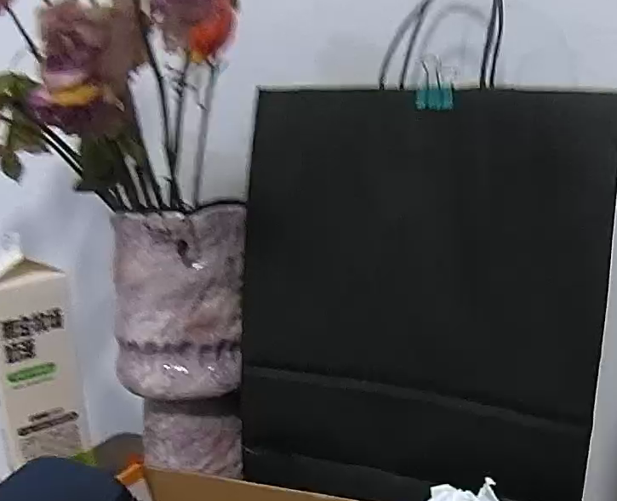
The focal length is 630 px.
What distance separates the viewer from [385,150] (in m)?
0.40

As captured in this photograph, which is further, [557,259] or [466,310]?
[466,310]

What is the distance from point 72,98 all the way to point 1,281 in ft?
0.51

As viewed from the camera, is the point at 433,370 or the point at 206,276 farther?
the point at 206,276

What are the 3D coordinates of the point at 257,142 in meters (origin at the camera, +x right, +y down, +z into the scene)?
(-0.037, -0.076, 0.441)

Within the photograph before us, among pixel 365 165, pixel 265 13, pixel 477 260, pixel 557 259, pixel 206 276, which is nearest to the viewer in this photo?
pixel 557 259

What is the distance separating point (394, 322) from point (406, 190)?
3.35 inches

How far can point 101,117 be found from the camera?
40.9 centimetres

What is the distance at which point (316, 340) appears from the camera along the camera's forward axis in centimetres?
43.1

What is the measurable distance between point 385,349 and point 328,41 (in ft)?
0.88

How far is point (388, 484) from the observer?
1.353 feet

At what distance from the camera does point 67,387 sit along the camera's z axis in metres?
0.48

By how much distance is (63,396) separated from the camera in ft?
1.57

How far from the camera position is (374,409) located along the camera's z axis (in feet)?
1.36

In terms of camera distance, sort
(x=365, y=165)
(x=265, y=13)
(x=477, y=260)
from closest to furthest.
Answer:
(x=477, y=260) → (x=365, y=165) → (x=265, y=13)

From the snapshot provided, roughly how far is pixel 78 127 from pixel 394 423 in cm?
29.7

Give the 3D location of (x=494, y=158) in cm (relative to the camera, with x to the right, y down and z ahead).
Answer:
(10.7, -5.7, 36.3)

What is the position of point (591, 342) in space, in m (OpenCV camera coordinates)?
(0.160, 0.048, 0.332)

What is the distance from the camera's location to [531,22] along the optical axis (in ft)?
1.44

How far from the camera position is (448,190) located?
381 millimetres

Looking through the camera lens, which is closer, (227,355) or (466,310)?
(466,310)

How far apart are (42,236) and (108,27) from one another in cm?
40.6

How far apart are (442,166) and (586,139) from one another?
9.0cm
